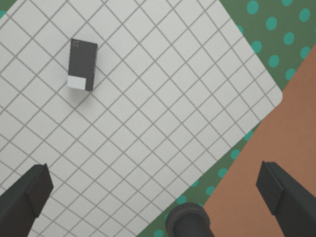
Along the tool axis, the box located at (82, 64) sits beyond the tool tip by 266 millimetres.
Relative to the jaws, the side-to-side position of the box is 102 millimetres left.
